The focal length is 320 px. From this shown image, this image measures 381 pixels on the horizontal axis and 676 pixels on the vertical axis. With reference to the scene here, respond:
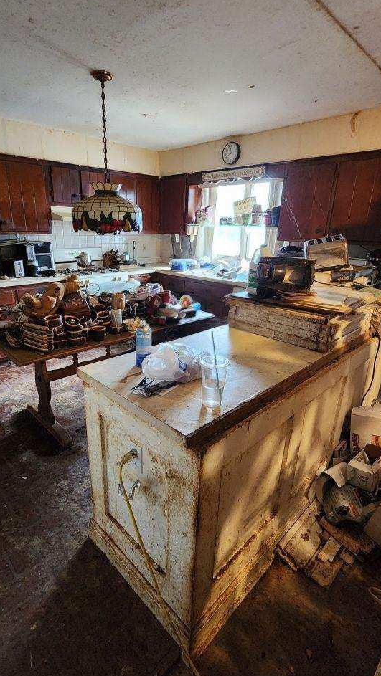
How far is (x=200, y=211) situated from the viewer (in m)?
5.17

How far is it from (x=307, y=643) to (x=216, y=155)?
5118 mm

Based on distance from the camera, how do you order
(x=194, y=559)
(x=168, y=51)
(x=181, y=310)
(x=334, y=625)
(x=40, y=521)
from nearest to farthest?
(x=194, y=559) < (x=334, y=625) < (x=40, y=521) < (x=168, y=51) < (x=181, y=310)

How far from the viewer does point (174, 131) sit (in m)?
4.21

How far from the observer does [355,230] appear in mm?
3576

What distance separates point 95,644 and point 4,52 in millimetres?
3527

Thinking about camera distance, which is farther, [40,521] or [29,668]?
[40,521]

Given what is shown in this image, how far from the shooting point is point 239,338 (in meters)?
1.90

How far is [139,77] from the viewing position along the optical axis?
2619 millimetres

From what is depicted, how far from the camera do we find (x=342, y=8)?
5.90ft

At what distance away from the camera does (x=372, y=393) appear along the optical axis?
261 centimetres

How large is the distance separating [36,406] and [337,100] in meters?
3.98

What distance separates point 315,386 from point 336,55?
228cm

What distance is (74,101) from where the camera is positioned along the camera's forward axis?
3.16 m

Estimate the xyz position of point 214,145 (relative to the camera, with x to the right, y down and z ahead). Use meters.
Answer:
(0.34, -2.74, 4.68)

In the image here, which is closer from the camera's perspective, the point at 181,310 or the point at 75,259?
the point at 181,310

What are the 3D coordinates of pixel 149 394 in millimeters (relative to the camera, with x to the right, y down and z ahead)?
(-158, 218, 1231)

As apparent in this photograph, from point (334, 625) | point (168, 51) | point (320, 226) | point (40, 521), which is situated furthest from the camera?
point (320, 226)

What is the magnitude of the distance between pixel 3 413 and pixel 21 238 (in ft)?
8.33

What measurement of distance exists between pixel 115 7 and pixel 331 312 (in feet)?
6.66

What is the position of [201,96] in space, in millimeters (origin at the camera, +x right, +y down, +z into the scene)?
(99, -2220, 3008)

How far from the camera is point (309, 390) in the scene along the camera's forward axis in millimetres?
1604

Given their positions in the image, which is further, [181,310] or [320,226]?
[320,226]
